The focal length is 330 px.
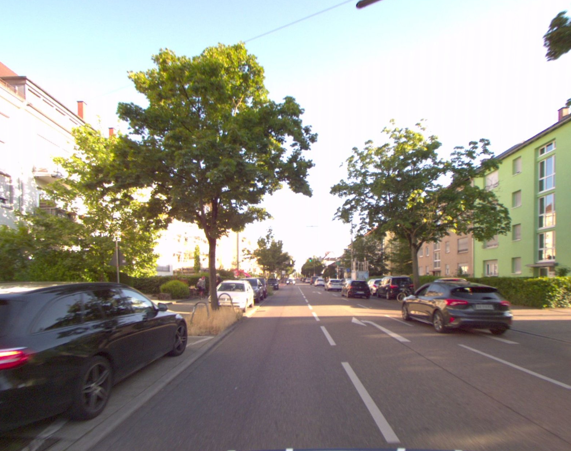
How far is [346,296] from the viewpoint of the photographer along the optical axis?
2616 centimetres

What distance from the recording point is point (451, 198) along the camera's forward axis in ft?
67.7

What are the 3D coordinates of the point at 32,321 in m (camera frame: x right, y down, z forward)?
(-2.38, 0.91, 3.04)

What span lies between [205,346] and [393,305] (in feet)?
46.2

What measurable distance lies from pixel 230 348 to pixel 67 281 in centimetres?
1077

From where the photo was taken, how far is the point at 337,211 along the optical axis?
77.6 ft

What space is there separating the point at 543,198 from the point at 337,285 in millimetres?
19721

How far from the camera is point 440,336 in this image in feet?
27.7

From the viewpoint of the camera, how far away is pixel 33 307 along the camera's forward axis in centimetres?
324

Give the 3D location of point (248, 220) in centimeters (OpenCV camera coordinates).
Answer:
(-146, -13, 1340)

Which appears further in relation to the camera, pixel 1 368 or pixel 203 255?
pixel 203 255

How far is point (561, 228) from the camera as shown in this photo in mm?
22772

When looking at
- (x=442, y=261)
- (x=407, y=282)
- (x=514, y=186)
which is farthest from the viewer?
(x=442, y=261)

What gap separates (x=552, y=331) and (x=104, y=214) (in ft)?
58.9

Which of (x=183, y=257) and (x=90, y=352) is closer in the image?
(x=90, y=352)

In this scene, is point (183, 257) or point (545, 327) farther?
point (183, 257)

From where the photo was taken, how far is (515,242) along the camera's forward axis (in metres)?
27.3

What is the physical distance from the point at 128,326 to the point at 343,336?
5.79 m

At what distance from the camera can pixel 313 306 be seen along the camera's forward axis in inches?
683

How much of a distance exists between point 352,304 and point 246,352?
12018 millimetres

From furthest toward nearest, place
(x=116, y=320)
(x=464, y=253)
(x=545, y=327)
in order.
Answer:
1. (x=464, y=253)
2. (x=545, y=327)
3. (x=116, y=320)

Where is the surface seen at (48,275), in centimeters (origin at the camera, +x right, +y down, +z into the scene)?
(-1035, 224, 1445)

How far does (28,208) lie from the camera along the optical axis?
1835cm
